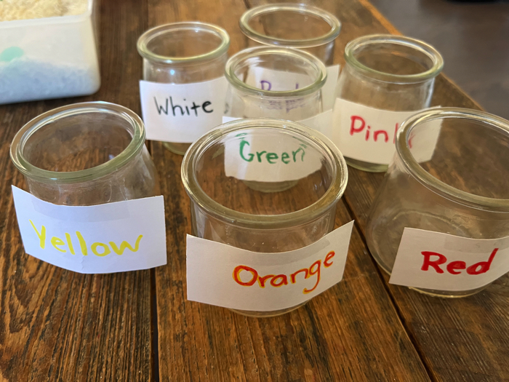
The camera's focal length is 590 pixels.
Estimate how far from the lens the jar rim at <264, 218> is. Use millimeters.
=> 235
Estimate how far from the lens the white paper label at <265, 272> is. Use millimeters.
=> 246
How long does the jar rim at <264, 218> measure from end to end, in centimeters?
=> 7.0
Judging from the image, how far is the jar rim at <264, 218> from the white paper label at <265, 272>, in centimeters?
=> 2.5
